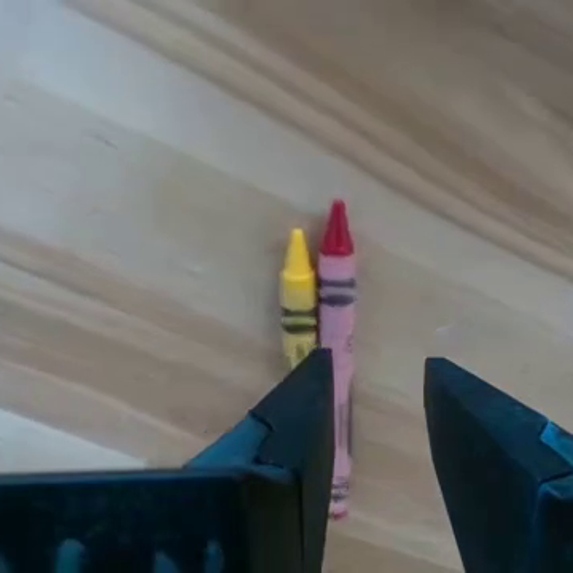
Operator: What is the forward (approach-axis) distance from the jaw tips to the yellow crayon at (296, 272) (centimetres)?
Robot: 1.6 cm
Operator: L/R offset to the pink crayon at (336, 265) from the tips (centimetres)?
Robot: left 1.2 cm
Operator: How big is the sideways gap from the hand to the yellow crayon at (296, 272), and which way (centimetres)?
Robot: left 2.1 cm
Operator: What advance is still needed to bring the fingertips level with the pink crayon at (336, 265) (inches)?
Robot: 0.6 in
